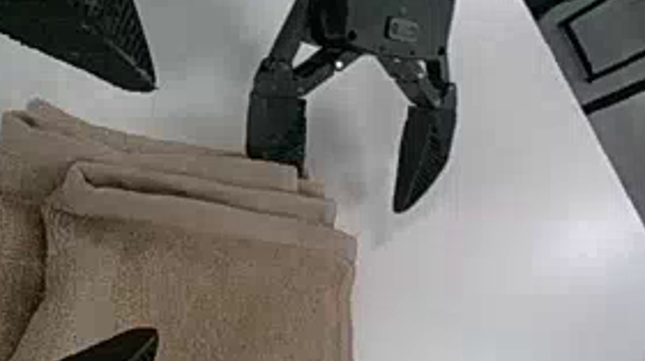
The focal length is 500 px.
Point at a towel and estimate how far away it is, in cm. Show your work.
Pixel: (199, 267)
Edge pixels: (28, 324), (348, 324)
Size in pixels = 348 - 28 = 320 px
True size: about 16.4 cm
Distance = focal length * true size / size in pixels = 500 * 16.4 / 320 = 25.6 cm
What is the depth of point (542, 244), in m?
0.50
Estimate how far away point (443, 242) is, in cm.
42.3
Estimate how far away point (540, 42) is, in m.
0.62
